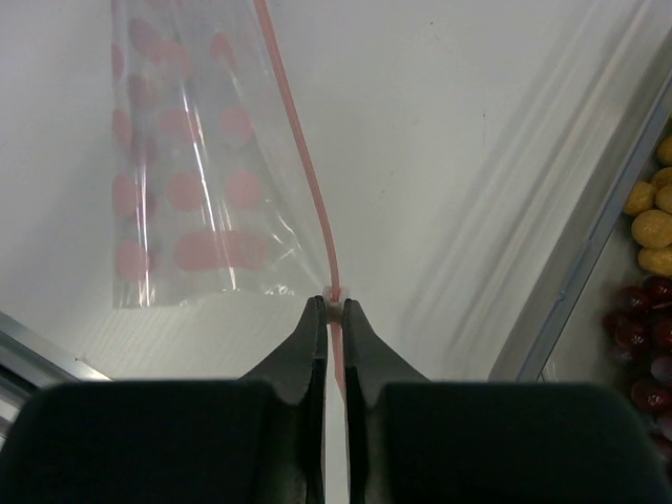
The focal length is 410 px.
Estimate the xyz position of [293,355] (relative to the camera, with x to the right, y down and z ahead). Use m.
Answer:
(-0.011, 0.023, 0.094)

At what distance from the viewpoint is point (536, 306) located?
31.3 cm

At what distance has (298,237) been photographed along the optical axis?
11.78 inches

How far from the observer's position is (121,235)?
286mm

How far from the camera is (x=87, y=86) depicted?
29.7cm

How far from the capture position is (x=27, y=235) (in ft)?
0.92

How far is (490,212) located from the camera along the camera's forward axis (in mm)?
320

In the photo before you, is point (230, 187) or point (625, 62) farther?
point (625, 62)

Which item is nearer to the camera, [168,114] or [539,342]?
[539,342]

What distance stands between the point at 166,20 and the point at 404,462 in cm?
36.4

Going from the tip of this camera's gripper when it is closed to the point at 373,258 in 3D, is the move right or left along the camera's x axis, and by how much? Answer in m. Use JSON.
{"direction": "right", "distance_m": 0.026}

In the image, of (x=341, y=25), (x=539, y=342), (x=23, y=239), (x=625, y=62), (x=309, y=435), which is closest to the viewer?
(x=309, y=435)

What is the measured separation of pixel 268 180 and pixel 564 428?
0.29 m

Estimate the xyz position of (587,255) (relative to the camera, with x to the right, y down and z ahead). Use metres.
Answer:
(0.138, 0.000, 0.228)

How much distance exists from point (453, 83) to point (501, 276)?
160 millimetres

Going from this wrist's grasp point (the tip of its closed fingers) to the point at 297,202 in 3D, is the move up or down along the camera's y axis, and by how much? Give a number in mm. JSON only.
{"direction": "up", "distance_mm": 59}

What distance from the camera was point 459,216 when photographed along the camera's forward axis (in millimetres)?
316

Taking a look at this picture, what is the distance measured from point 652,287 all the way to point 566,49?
0.21 metres

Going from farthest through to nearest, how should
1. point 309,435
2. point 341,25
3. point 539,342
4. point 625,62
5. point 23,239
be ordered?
point 625,62, point 341,25, point 23,239, point 539,342, point 309,435

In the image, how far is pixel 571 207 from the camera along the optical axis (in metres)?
0.33

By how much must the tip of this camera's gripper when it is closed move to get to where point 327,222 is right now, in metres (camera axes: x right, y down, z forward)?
(-0.008, -0.045, 0.154)

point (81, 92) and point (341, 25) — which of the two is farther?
point (341, 25)

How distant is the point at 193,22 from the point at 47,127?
132mm

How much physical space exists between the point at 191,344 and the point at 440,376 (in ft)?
0.58

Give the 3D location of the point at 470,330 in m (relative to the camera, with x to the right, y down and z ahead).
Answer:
(0.097, 0.055, 0.305)

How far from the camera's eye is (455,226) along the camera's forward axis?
315mm

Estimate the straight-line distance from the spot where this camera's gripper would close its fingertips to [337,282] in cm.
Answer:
14.5
